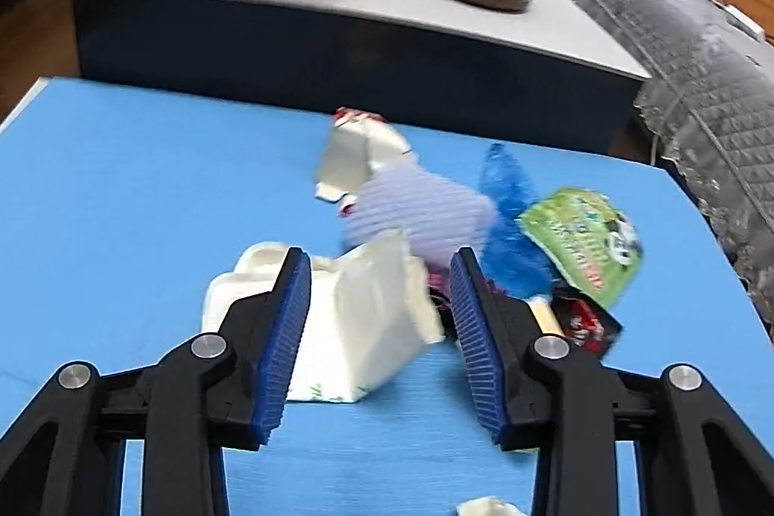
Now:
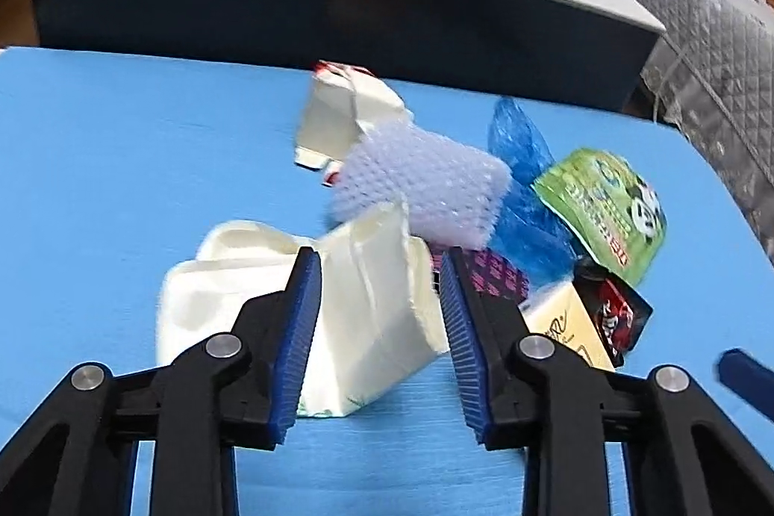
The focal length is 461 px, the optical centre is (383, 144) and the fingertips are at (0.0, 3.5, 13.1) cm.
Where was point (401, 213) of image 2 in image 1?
[402, 237]
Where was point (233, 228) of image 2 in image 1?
[264, 248]
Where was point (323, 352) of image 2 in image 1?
[336, 349]
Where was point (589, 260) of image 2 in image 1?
[564, 283]
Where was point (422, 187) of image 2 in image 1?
[421, 219]
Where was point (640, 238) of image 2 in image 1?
[616, 266]
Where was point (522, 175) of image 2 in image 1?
[509, 210]
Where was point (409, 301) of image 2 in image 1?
[407, 307]
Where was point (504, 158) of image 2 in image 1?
[492, 196]
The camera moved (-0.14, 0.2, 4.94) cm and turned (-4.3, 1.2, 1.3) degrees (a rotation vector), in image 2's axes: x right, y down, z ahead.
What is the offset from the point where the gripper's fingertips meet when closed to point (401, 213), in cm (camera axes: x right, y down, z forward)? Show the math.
Match in image 1: (402, 237)
Lens distortion: too large to triangulate
Estimated depth ≈ 16.2 cm
Right of the camera = (x - centre x) * depth / focal length = (401 - 383) * 16.2 / 461 = 0.6 cm
Down from the camera = (y - centre y) * depth / focal length = (213 - 144) * 16.2 / 461 = 2.4 cm
From the fingertips = (right, down, depth) - fingertips = (0.6, 2.4, 16.2) - (0.0, 3.5, 13.1) = (0.6, -1.1, 3.1) cm
Is that point where the fingertips would close? no
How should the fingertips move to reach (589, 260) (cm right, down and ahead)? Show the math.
Match in image 1: (564, 283)
Lens distortion: large, but it has little effect on this depth
With the camera's turn undone = (564, 283) rotated by (4.3, -1.2, -1.3) degrees = (552, 241)
Shift in x = 552 - 589 = -37 px
Pixels from centre = 552 - 383 = 169 px
Depth = (focal length * move right - pixels from centre * move ahead) / shift = (461 * (-0.14) - 169 * 4.94) / (-37) = (-64.54 - 834.86) / (-37) = -899.4 / (-37) = 24.3 cm
Right of the camera ≈ 12.0 cm
Down from the camera ≈ 6.7 cm
From the fingertips = (right, down, depth) - fingertips = (12.0, 6.7, 24.3) - (0.0, 3.5, 13.1) = (12.0, 3.2, 11.2) cm
Is that point where the fingertips would close? no
